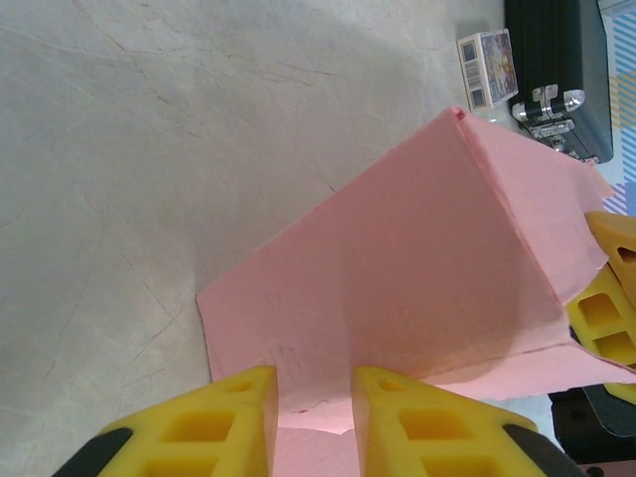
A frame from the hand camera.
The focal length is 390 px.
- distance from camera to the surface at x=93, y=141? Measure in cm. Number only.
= 11.1
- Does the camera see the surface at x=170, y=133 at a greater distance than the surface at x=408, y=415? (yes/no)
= yes
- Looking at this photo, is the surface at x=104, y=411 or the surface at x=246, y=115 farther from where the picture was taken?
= surface at x=246, y=115
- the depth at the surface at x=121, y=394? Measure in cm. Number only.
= 11.3
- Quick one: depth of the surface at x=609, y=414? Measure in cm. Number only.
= 13.3
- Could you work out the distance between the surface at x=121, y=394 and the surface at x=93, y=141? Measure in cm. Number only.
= 7.4
